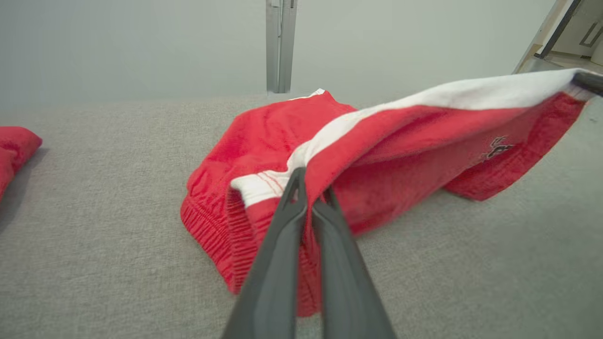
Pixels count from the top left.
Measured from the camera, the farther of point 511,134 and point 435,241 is point 435,241.
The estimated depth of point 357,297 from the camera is 0.05 meters.
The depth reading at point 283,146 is 0.25 meters.
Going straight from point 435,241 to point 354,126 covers 0.17 meters.
